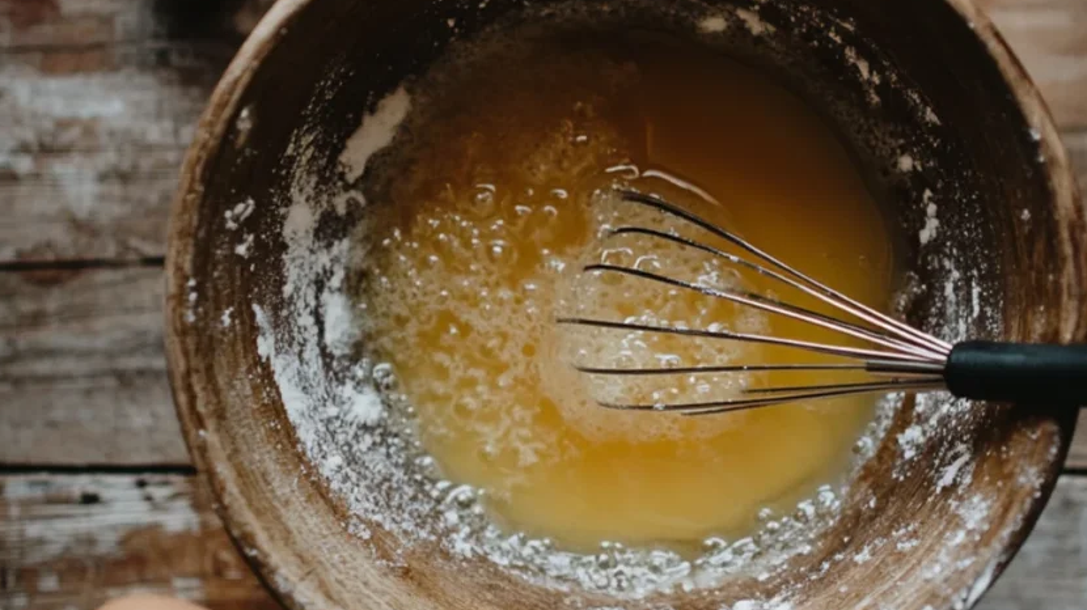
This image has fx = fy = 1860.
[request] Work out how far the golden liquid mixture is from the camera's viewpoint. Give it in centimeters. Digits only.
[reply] 62.2
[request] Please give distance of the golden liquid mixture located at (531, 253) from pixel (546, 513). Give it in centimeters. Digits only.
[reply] 8.6
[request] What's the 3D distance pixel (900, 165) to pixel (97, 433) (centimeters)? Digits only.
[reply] 28.0
